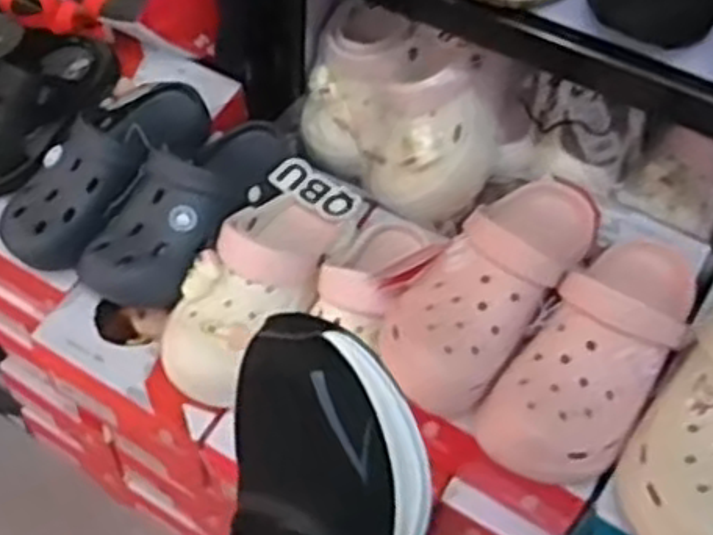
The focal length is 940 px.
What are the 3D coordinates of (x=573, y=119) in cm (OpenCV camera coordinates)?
(22.2, -15.5, 101.0)

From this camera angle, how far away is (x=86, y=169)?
35.20 inches

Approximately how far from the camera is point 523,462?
2.322ft

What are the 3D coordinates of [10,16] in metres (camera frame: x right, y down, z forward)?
(-0.419, -0.303, 1.090)

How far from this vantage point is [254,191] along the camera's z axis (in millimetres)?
925

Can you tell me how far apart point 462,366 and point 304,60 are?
0.432 m

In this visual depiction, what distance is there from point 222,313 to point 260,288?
4.0 centimetres

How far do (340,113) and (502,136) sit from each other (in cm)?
17.0

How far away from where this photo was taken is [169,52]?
3.523 ft

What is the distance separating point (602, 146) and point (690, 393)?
14.71 inches

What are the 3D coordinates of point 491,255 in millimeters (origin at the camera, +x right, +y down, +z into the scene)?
(103, -10, 757)

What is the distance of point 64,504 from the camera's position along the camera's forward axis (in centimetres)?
146.7

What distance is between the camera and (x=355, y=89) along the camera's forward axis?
99.5 cm

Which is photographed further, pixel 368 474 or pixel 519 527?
pixel 519 527

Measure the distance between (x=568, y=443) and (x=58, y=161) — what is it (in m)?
0.533

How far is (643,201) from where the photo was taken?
0.988m

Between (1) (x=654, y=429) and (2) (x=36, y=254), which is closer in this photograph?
(1) (x=654, y=429)

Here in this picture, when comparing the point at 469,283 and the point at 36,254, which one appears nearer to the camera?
the point at 469,283

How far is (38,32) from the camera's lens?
3.695 ft

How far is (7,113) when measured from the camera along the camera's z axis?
950 mm

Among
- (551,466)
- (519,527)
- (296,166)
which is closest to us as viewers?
(551,466)

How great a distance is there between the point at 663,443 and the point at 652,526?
0.205ft

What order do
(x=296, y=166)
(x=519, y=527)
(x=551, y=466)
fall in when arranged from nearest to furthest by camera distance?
1. (x=551, y=466)
2. (x=519, y=527)
3. (x=296, y=166)
